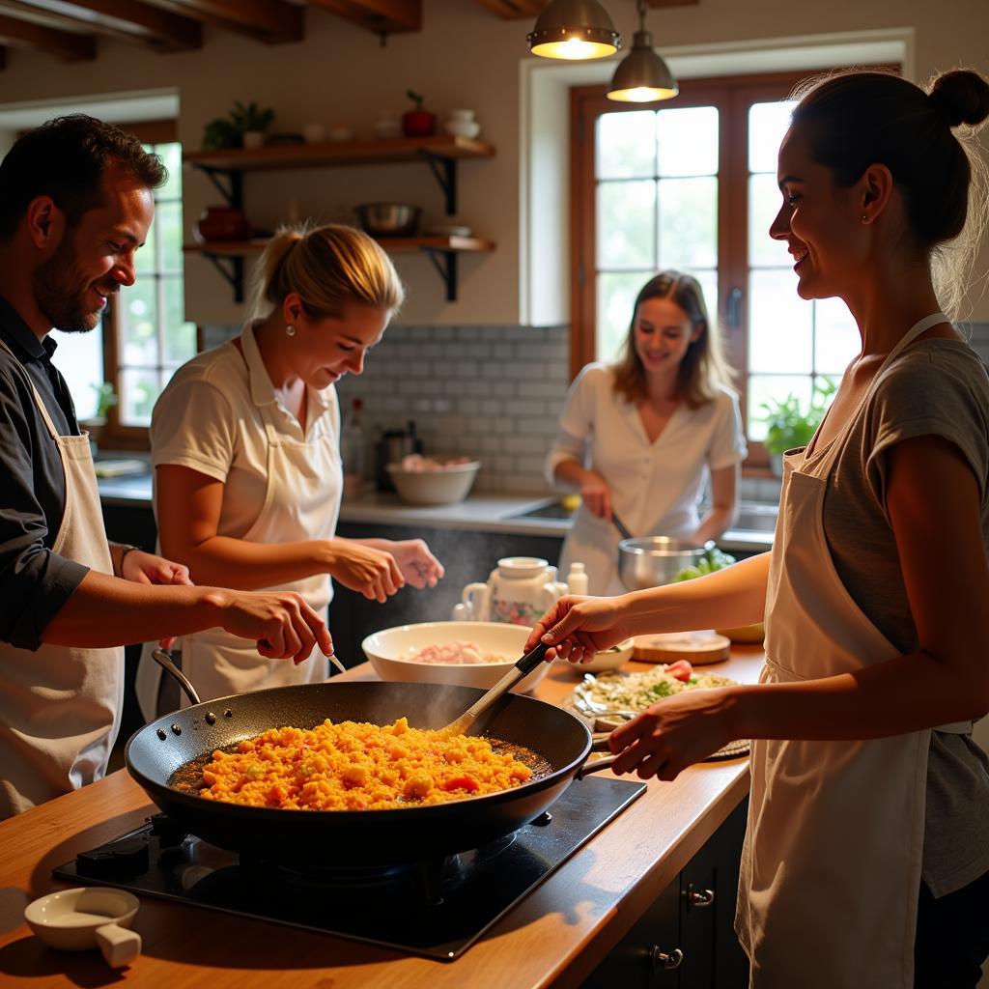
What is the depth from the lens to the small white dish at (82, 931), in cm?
127.2
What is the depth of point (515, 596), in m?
2.602
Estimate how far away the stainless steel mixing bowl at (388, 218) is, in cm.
464.8
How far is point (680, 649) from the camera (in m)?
2.580
